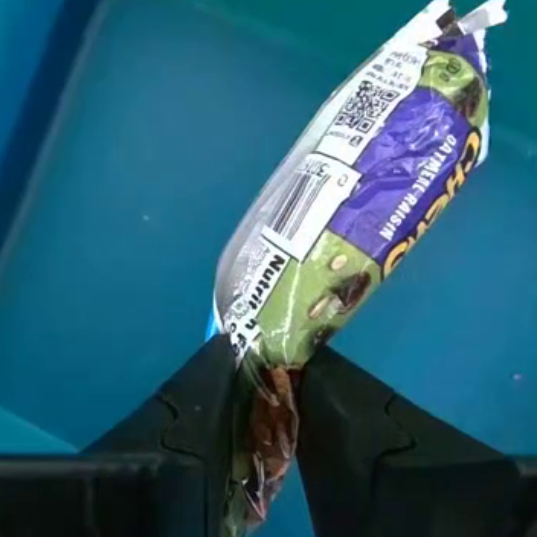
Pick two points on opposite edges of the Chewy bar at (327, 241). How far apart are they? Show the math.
Actual span ≈ 2.9 cm
Endpoints: (258, 198), (385, 277)
Span in the image = sqrt((385 - 258)^2 + (277 - 198)^2) = 150 px
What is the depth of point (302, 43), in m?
0.158
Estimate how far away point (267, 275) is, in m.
0.090
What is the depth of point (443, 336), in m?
0.161
